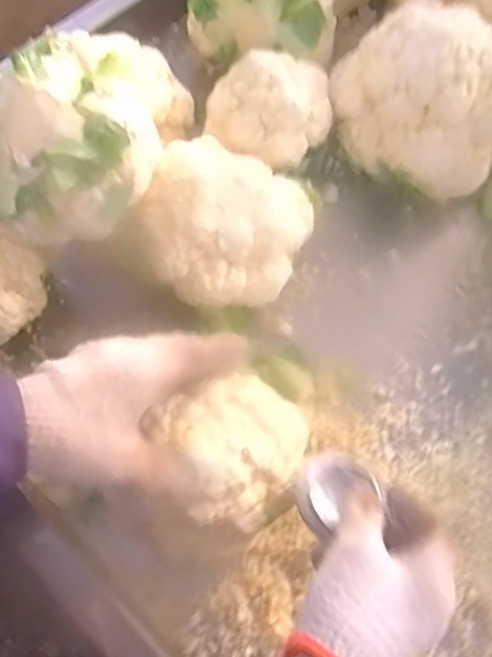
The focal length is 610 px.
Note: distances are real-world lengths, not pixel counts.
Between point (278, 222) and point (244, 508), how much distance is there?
0.769ft

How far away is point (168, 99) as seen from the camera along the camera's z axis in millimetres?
588

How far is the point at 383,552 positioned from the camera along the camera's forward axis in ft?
1.240

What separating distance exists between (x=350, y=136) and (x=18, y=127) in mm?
319

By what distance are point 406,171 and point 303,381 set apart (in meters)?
0.226

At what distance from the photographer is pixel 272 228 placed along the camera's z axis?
51.5cm

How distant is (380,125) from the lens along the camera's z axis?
23.13 inches

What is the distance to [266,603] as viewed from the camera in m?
0.502

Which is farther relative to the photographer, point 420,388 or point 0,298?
point 420,388

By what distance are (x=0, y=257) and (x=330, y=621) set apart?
0.361 meters

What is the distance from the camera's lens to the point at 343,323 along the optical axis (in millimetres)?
601

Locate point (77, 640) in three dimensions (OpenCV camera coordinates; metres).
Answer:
(-0.220, 0.408, 0.794)

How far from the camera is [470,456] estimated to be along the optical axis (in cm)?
55.8

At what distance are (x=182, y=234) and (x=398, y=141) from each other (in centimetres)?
23.6

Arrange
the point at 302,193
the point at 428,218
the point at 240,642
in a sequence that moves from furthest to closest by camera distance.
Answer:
1. the point at 428,218
2. the point at 302,193
3. the point at 240,642

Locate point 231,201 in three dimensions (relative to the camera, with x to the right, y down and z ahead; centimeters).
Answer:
(-1.2, -10.4, 50.2)

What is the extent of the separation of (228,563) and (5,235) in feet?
1.081

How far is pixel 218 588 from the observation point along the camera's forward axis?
50.4 centimetres

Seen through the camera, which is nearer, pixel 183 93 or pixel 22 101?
pixel 22 101

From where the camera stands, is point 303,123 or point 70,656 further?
point 70,656

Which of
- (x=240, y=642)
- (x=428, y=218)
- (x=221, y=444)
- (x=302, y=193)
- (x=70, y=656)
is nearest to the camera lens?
(x=221, y=444)

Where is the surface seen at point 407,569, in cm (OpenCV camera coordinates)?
(9.8, 14.6, 37.1)

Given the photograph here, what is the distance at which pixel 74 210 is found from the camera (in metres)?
0.462
